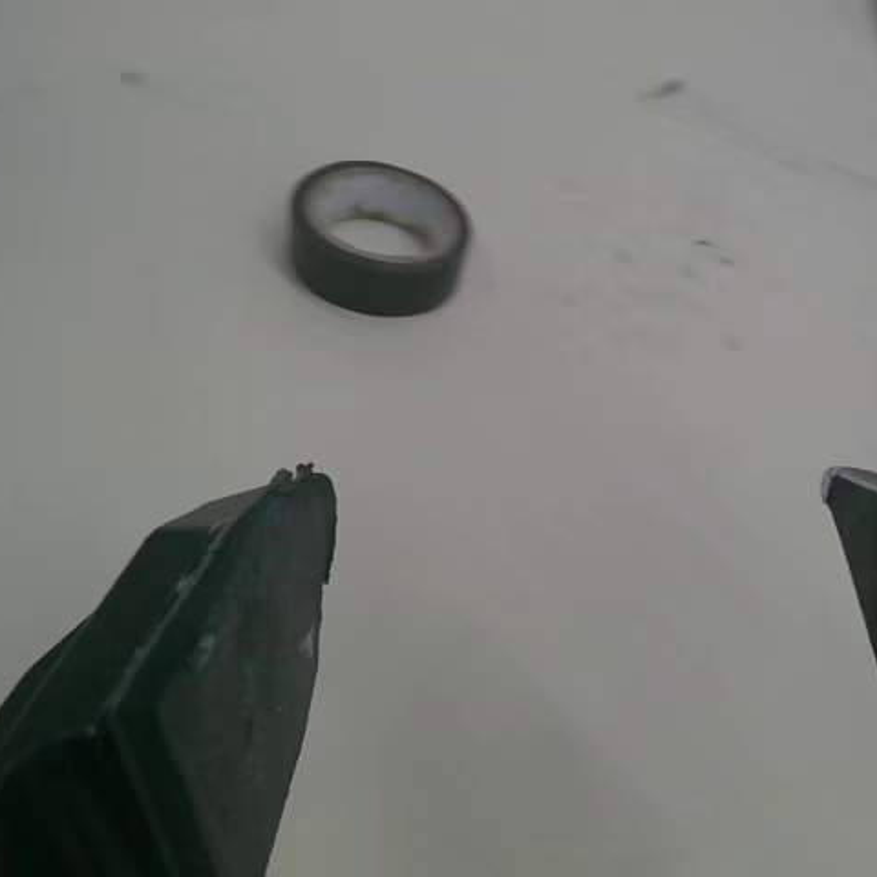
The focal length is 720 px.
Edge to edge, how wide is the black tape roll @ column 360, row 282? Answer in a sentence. Side to side, the width of the black tape roll @ column 360, row 282 is about 48 millimeters.
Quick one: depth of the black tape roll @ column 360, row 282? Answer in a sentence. Measured from the camera, the black tape roll @ column 360, row 282 is 200 millimeters away.
